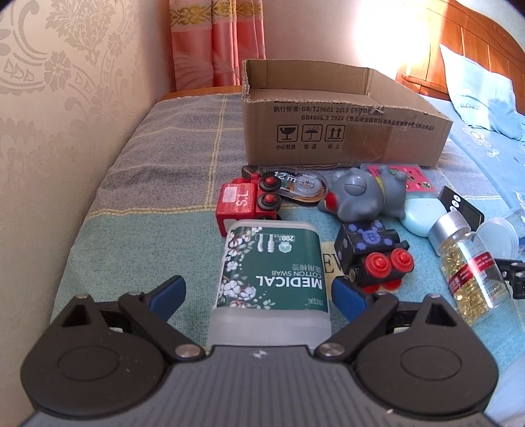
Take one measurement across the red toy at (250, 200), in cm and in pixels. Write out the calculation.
Actual size ~ 4.9 cm
Opposite edges: (215, 212), (275, 192)
Apparent size = sqrt((275 - 215)**2 + (212 - 192)**2) = 63 px
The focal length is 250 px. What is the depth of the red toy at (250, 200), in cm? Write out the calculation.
Depth = focal length * actual size / apparent size = 250 * 4.9 / 63 = 19.4 cm
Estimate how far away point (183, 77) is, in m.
0.509
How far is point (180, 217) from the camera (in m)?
0.215
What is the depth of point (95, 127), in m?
0.248
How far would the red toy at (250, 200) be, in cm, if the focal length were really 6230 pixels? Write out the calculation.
Depth = focal length * actual size / apparent size = 6230 * 4.9 / 63 = 484.6 cm
